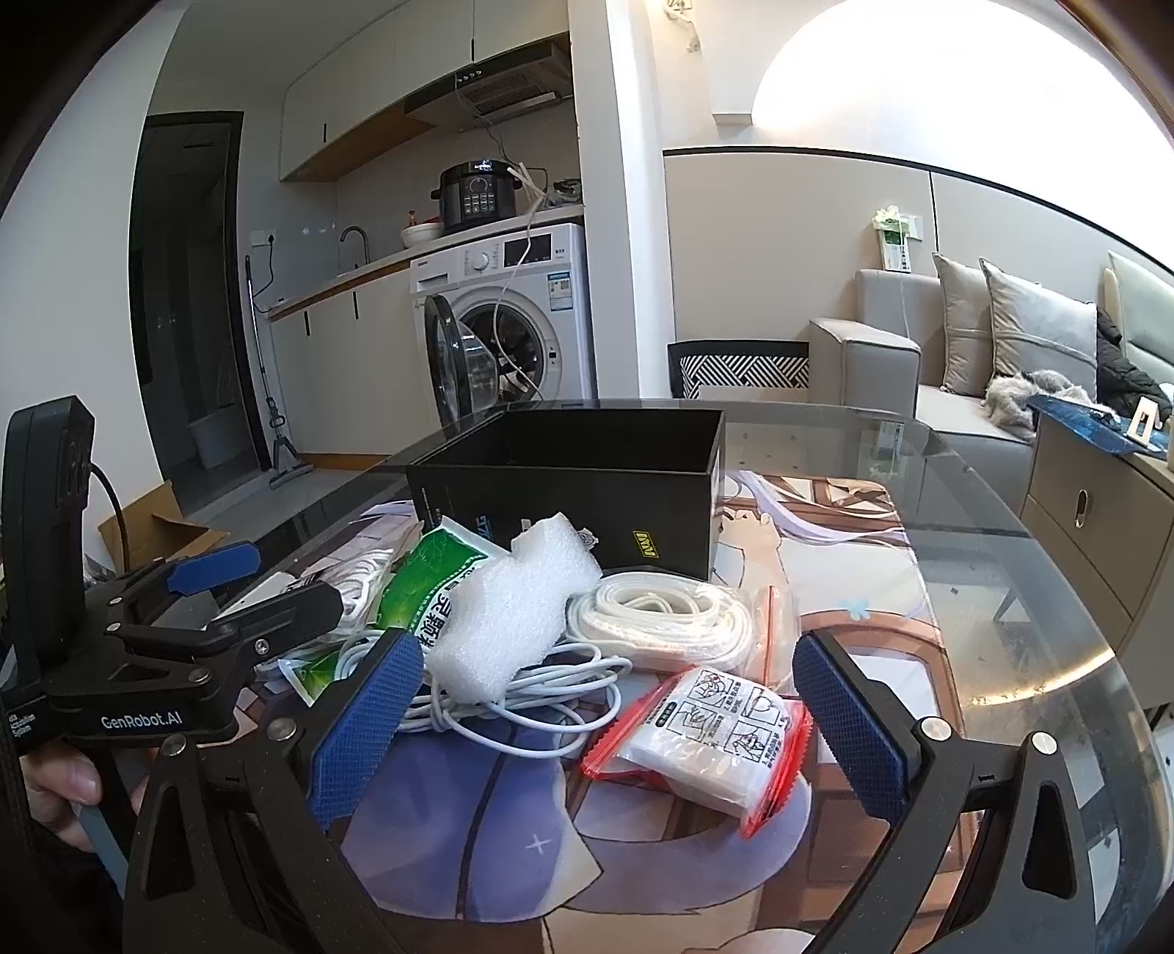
Input: Along the camera axes (x right, y down, z forward), how far is the red-edged packet from the camera in each direction? Give signed values in cm.
Output: (3.3, 7.4, 13.0)
